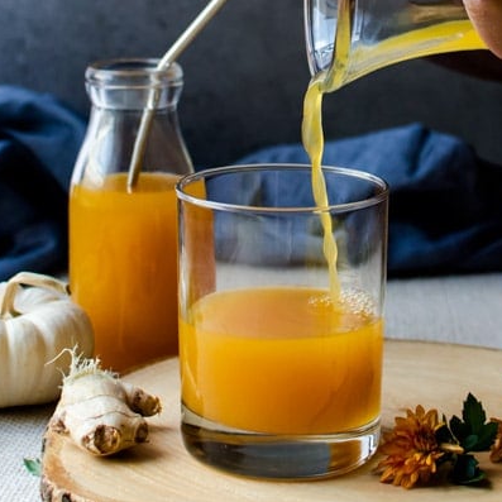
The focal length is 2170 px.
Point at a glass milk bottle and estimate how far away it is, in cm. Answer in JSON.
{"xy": [129, 210], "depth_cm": 98.3}
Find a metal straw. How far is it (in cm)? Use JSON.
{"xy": [173, 56], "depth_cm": 99.1}
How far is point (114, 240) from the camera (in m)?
0.987
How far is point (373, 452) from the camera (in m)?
0.867
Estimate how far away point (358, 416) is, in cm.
85.4
